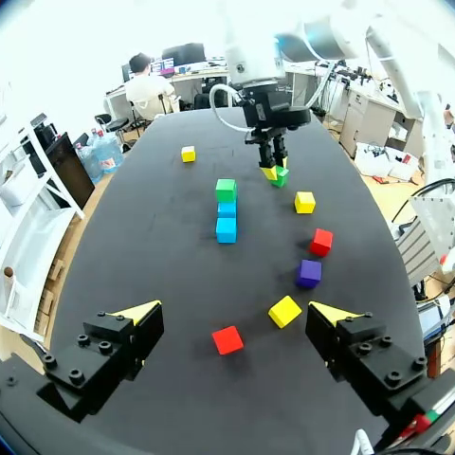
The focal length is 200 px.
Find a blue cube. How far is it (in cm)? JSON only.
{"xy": [226, 225], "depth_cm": 32.2}
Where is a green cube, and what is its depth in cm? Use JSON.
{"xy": [226, 185], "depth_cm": 33.4}
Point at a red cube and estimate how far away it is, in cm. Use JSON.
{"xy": [227, 338], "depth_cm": 21.8}
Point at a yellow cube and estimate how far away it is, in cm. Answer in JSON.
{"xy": [284, 310], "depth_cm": 23.6}
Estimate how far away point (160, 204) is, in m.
0.400
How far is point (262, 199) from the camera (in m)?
0.394
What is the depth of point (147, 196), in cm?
41.7
